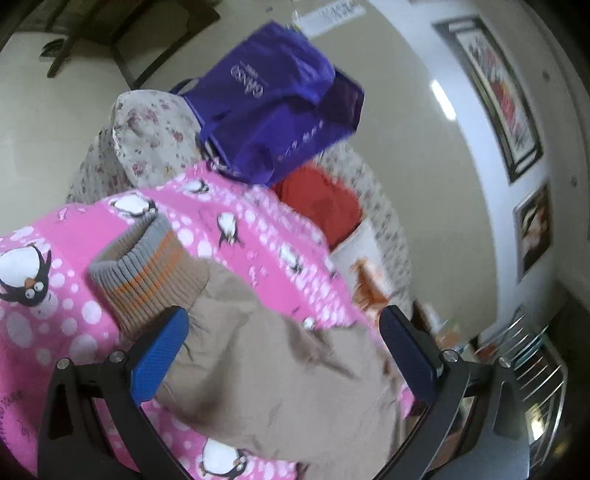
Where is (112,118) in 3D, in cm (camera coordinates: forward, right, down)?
(25.7, -28.9, -20.6)

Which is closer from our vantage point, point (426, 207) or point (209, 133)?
point (209, 133)

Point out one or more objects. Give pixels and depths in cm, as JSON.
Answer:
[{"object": "purple tote bag", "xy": [273, 107], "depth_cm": 35.3}]

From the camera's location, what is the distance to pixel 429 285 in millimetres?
1306

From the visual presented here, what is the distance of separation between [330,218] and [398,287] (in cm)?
59.3

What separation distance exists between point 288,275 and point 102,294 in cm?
22.5

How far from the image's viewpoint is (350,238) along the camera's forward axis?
86.8 cm

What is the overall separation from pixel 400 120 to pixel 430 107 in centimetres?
25.3

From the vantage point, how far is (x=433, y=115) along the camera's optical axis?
3.072 ft

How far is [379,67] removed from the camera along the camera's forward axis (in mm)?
884

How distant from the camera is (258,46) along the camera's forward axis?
307 millimetres

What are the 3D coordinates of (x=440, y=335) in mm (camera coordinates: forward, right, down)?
(1283, 1154, 694)

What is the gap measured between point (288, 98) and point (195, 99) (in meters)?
0.20

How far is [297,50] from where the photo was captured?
0.29 metres

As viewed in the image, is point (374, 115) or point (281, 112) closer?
point (281, 112)

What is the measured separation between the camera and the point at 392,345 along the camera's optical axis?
88mm

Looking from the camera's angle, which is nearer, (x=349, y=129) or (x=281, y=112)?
(x=281, y=112)

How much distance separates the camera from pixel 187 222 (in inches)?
8.30
